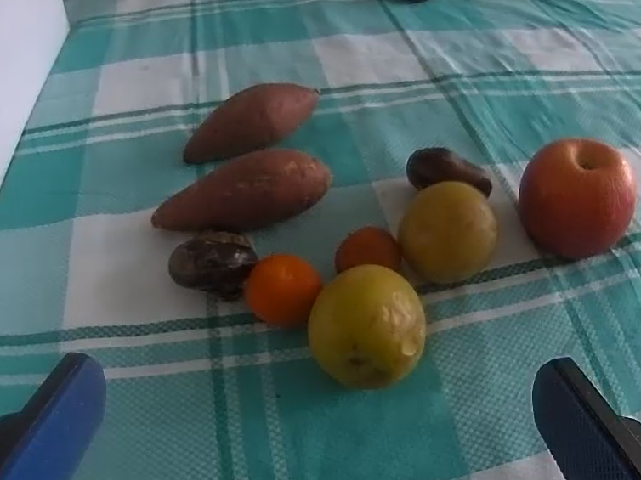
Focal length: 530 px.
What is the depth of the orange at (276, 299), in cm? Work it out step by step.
Physical size ≈ 3.3 cm
Edge pixels: (266, 323), (296, 257)
Size in the image = √((296 − 266)² + (323 − 257)²) = 72 px
Distance from the camera = focal length × physical size / size in the image = 530 × 3.3 / 72 = 24.3 cm
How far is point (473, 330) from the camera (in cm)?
24.2
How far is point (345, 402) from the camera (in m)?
0.22
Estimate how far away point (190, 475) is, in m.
0.20
